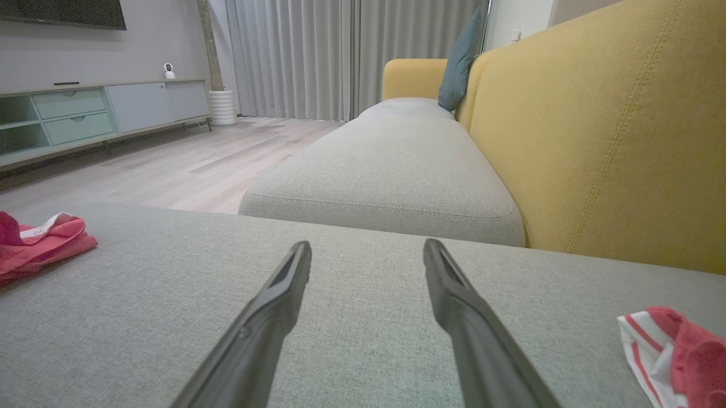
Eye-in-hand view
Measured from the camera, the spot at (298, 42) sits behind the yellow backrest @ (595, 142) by 2.9 metres.
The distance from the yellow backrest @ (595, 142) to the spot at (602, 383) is 0.3 metres.
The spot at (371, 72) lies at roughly 3.3 metres from the camera.
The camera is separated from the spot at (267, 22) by 3.2 metres.
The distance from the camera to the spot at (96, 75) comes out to 2.0 metres.
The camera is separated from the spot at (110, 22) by 2.0 metres.
